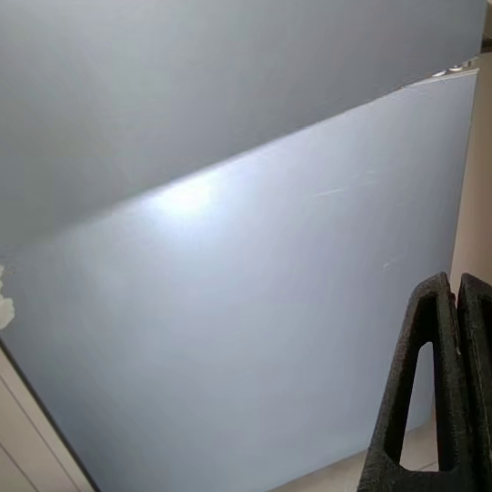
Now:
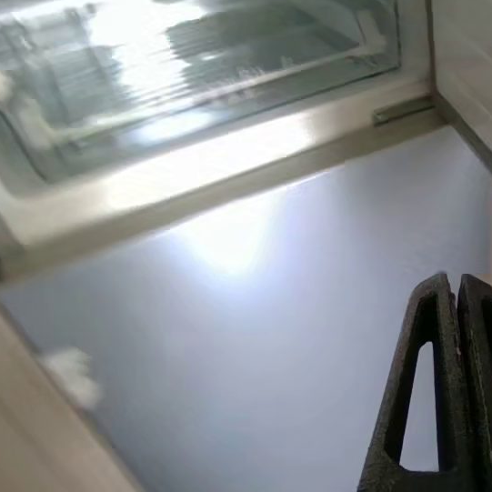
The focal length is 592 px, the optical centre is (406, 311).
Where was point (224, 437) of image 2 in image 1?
[152, 382]
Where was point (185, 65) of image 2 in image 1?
out of view
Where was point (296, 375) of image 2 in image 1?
[239, 324]
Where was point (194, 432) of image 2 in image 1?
[119, 372]
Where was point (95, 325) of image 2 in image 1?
[17, 237]
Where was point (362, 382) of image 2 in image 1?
[308, 341]
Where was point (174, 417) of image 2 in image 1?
[98, 353]
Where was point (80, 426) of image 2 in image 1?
out of view
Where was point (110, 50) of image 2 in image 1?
out of view
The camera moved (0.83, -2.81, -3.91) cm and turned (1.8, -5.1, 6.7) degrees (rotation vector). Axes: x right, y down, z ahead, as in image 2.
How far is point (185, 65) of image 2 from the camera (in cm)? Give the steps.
Match in image 1: out of view, so can't triangulate
Depth: about 65.2 cm
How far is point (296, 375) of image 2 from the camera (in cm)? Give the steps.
Match in image 1: (239, 324)
Lens distortion: small
With the camera's turn undone = (239, 324) rotated by (-1.8, 5.1, -6.7) degrees = (298, 358)
Disparity in y = 358 - 375 = -17 px
Pixels from centre = 358 - 311 = 47 px
Depth = (focal length * move down - pixels from centre * move ahead) / disparity = (592 * (-2.81) - 47 * (-3.91)) / (-17) = (-1663.52 - (-183.77)) / (-17) = -1479.75 / (-17) = 87.0 cm
